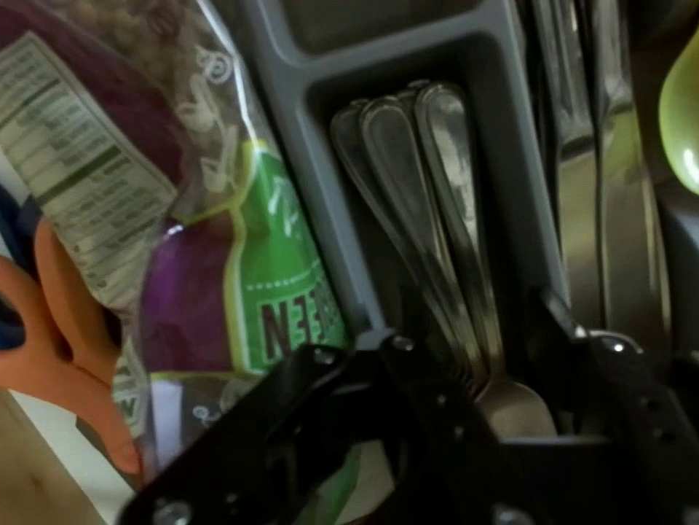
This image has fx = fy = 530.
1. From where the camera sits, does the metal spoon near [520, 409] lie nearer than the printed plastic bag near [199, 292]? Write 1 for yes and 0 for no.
0
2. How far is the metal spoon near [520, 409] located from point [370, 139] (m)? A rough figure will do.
0.11 m
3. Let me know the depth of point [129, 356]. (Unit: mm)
130 mm
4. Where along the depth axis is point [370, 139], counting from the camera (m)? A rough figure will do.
0.19 m
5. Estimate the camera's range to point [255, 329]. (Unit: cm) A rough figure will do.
12 cm
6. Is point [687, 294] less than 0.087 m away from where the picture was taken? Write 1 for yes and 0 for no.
0
